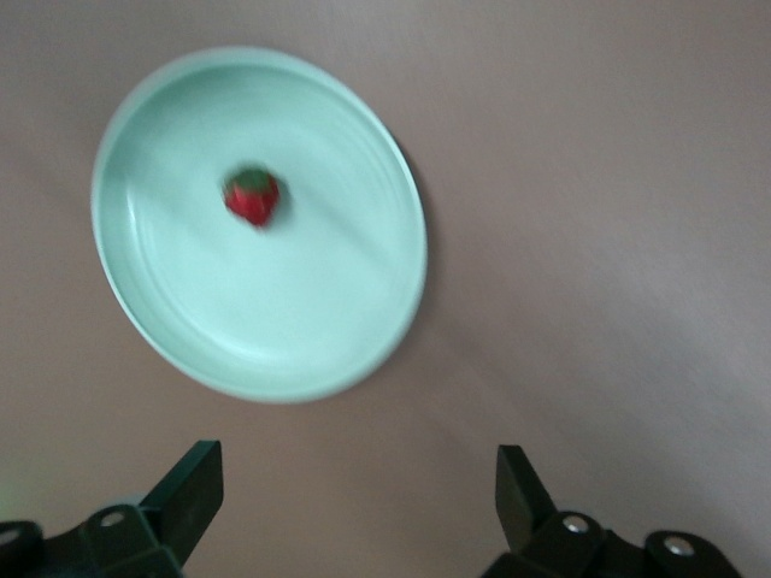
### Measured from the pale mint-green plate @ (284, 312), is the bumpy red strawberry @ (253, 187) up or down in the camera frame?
up

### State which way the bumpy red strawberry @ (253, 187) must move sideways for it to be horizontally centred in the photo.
right

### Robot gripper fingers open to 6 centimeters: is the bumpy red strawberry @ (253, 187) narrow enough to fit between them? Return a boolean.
true

